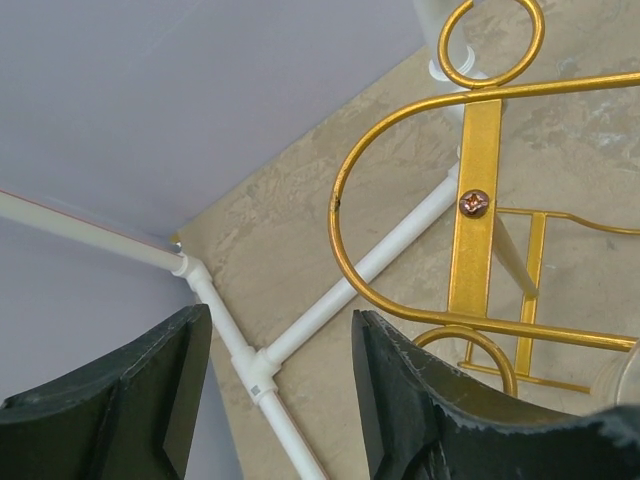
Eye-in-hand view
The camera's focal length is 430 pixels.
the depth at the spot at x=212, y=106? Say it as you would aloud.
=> Fifty-three centimetres.
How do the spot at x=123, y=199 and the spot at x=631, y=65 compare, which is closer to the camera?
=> The spot at x=631, y=65.
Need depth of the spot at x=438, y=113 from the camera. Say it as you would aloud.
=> Fifty-three centimetres.
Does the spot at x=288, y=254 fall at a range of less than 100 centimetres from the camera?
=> Yes.
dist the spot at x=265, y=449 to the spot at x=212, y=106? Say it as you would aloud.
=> Forty-two centimetres.
